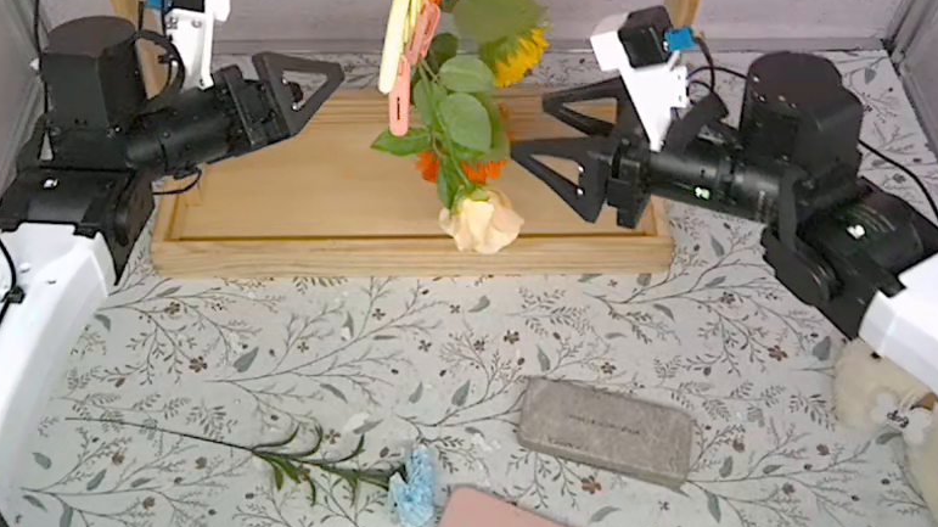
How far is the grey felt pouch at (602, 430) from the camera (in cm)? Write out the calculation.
Edge pixels: (509, 412), (694, 449)
Real size ≈ 17.8 cm
Size in the image = √((694 − 509)² + (449 − 412)²) = 189 px
Focal length ≈ 910 px
Depth = focal length × real size / size in the image = 910 × 17.8 / 189 = 85.7 cm
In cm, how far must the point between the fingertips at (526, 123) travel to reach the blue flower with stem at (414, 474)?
35.5
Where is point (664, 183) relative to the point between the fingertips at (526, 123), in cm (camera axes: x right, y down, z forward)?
9.0, 4.2, -6.0
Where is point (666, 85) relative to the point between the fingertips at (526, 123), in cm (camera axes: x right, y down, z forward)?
8.4, -2.4, -8.6
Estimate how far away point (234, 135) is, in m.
0.69
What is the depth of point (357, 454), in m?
0.86
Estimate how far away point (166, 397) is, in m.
0.92
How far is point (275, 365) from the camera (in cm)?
94.7
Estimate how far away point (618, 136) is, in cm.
61.8
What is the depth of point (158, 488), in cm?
86.8
